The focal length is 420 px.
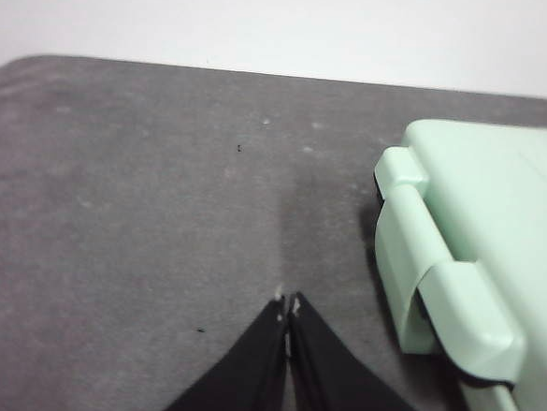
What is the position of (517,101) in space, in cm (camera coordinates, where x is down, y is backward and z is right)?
(-16.8, -67.8, 39.5)

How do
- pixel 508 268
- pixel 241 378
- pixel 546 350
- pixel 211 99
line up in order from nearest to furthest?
pixel 241 378, pixel 546 350, pixel 508 268, pixel 211 99

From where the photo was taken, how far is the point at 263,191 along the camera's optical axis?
38.6 centimetres

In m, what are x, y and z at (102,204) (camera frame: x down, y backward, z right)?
(-0.001, -0.346, -0.137)

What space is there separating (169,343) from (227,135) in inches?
11.15

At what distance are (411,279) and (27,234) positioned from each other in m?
0.263

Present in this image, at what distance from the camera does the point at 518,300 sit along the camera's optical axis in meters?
0.176

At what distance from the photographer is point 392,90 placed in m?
0.674

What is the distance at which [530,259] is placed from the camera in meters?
0.195

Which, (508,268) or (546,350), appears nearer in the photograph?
(546,350)

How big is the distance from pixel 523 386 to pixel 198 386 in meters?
0.146

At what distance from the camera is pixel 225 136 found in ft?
1.562

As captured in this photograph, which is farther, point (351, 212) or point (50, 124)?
point (50, 124)

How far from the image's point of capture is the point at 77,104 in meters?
0.511

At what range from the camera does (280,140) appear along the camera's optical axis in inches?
18.90

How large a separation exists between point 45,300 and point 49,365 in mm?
48

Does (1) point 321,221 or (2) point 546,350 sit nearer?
(2) point 546,350

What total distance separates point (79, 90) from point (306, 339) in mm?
551

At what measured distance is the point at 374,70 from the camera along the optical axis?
26.86 inches

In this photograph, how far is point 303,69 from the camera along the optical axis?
0.681 m

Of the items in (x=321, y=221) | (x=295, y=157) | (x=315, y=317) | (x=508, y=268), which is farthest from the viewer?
(x=295, y=157)

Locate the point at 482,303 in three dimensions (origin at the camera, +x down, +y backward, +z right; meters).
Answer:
(0.042, -0.181, 0.090)

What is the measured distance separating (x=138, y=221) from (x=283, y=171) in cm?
15.2
